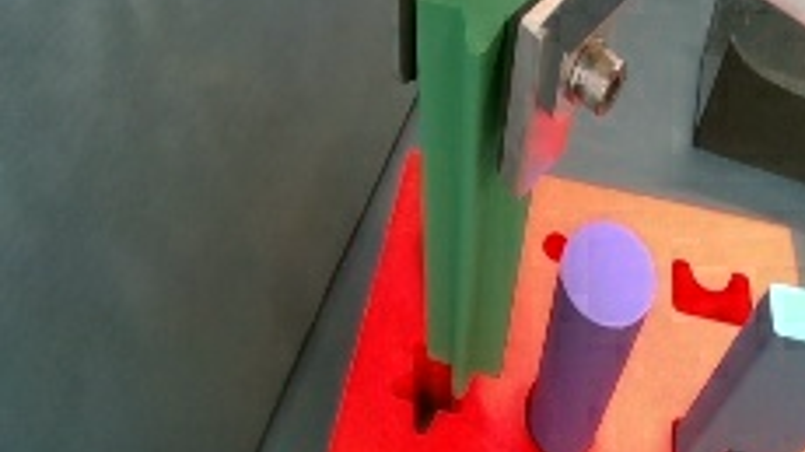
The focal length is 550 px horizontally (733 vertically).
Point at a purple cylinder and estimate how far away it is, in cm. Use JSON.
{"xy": [603, 289], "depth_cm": 18.6}
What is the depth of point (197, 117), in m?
0.31
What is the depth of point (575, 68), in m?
0.12
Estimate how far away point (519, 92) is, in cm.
12.0
